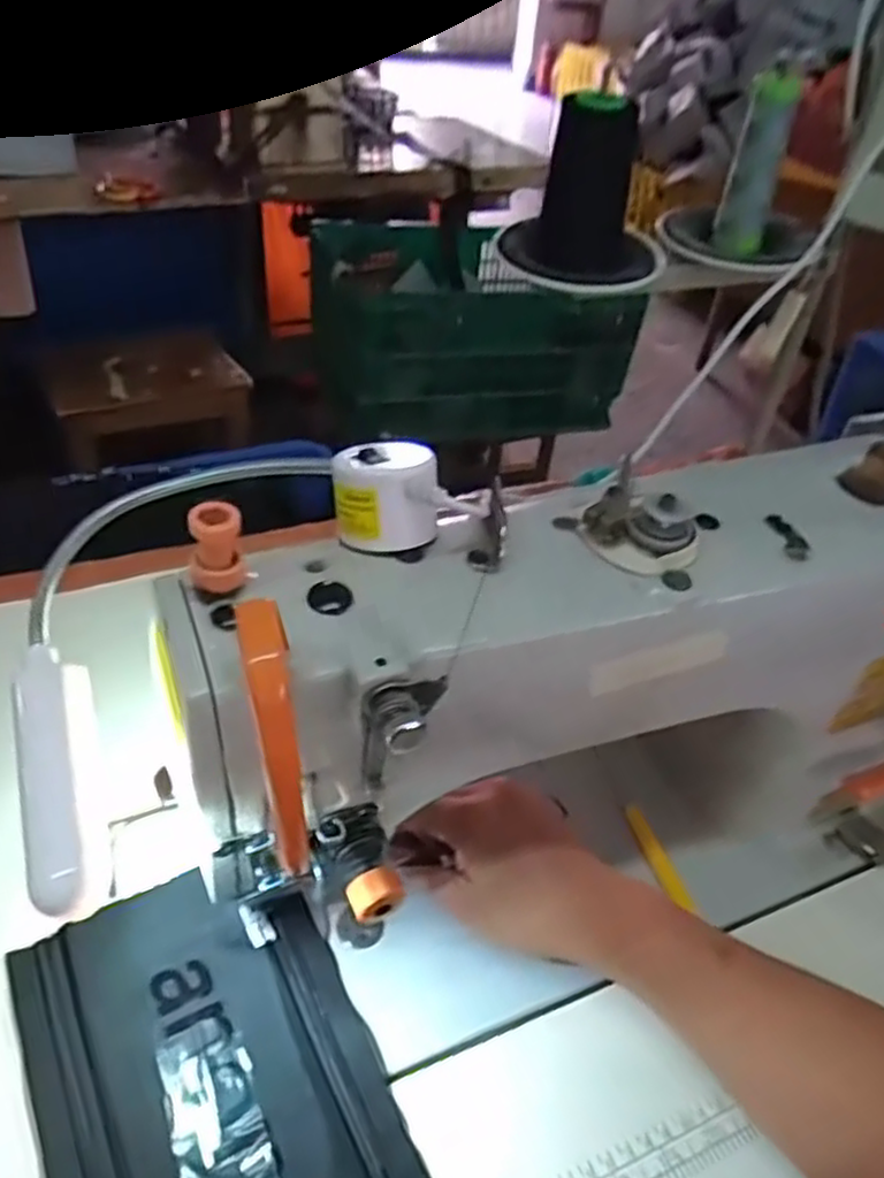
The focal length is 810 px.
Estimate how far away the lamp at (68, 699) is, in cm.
29.8
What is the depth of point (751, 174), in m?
0.567
